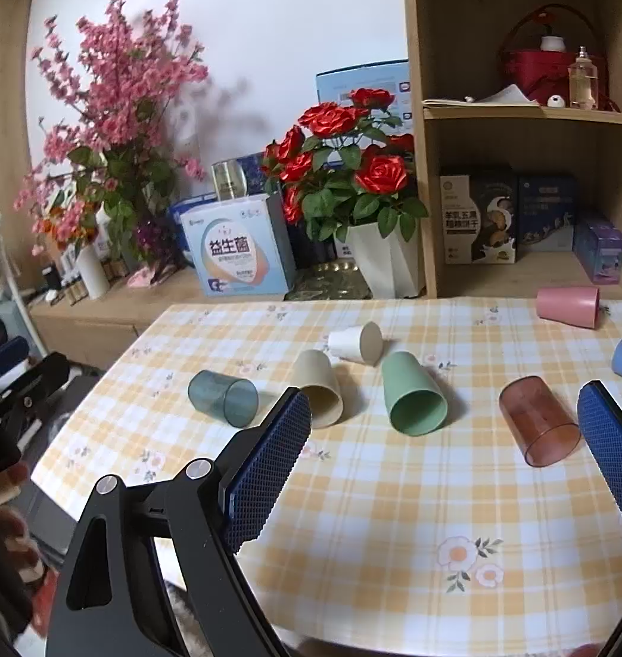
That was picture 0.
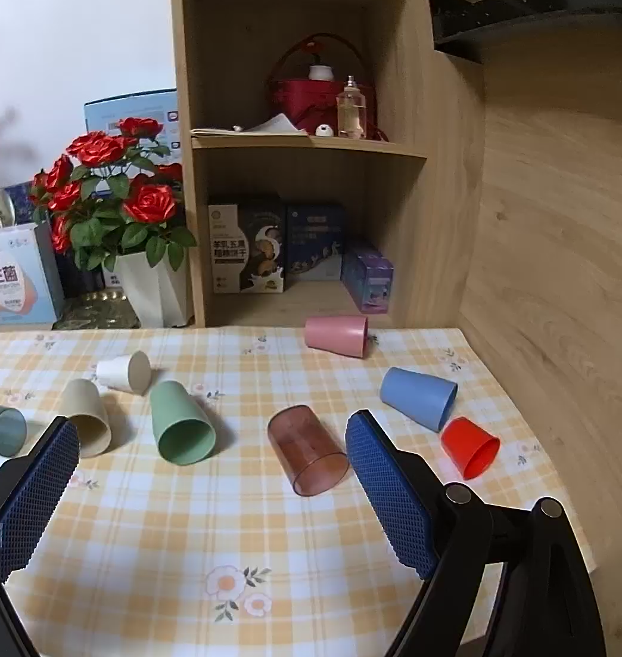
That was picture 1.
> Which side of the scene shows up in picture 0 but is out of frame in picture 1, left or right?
left
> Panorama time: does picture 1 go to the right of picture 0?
yes
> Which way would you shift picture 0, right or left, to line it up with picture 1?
left
